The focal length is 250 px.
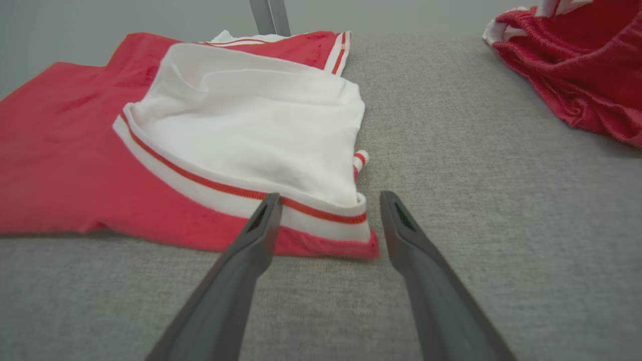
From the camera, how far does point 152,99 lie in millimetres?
146

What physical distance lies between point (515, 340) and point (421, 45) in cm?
23.4

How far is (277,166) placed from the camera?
0.368ft

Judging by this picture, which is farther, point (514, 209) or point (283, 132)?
point (283, 132)

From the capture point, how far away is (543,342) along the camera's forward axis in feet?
0.26

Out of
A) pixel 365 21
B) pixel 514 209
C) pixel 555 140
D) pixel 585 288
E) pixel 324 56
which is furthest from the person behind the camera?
pixel 365 21

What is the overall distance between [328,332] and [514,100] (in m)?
0.17

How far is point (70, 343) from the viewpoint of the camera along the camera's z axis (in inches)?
3.81

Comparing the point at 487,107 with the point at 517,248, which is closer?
the point at 517,248

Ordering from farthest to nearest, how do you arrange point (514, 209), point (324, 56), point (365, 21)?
point (365, 21), point (324, 56), point (514, 209)

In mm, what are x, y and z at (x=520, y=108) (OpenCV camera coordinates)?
(123, -45, 150)

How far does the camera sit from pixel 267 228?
86mm

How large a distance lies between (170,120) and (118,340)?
4.46 inches

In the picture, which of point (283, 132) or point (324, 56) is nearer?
point (283, 132)

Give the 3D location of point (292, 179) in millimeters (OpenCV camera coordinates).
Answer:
(-12, 0, 109)

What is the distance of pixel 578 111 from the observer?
133 millimetres

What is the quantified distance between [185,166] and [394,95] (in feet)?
0.45

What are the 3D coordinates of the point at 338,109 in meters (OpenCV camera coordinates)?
(0.011, -0.045, 0.155)

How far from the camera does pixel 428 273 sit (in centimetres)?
6.9

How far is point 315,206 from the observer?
3.92 inches

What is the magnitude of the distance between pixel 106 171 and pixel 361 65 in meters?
0.20

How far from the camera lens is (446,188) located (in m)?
0.12

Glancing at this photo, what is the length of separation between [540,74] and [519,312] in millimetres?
151
